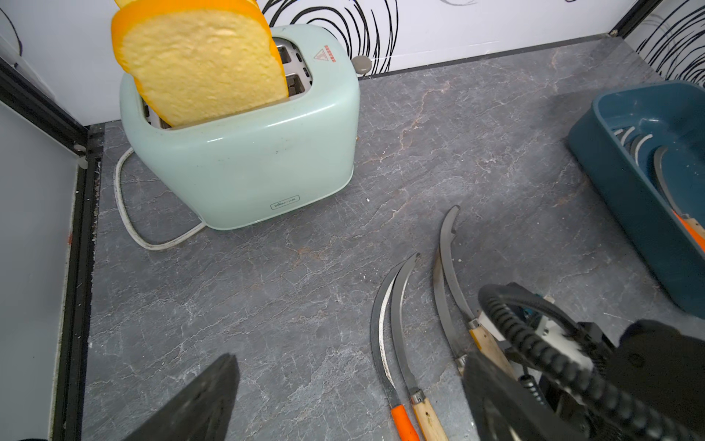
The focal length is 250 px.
### So how far away from us is the spot at <572, 251> in this picture? Spell it out.
Thirty-seven centimetres

### Could you estimate how far the spot at <347, 307> is from the camera? Spell it out.
Thirty-two centimetres

### Which of the spot at <628, 65> and the spot at <405, 302> is at the front, depth-wise?
The spot at <405, 302>

### The spot at <552, 32> or the spot at <335, 270>, which one's closer?
The spot at <335, 270>

### Distance from camera to the spot at <90, 202>: does it exceed 25 centimetres? Yes or no?
Yes

### What is the distance between the spot at <347, 307> and the spot at <552, 32>, measured point to point? Spell it out.
Seventy-three centimetres

